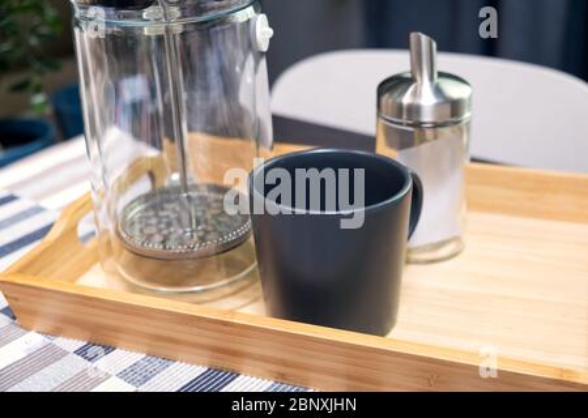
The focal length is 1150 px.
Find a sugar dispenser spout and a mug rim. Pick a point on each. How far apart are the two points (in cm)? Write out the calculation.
Sugar dispenser spout: at (422, 58), depth ≈ 71.4 cm
Mug rim: at (335, 152), depth ≈ 68.4 cm
Difference in the image plane ≈ 8.1 cm
Depth difference = 71.4 − 68.4 = 3.0 cm
Total distance = √(difference in the image plane² + depth difference²) = √(8.1² + 3.0²) = 8.6 cm
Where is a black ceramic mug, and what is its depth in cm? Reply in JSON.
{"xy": [331, 243], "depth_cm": 62.8}
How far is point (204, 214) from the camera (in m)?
0.78
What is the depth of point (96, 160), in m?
0.79
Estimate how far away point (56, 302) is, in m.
0.68
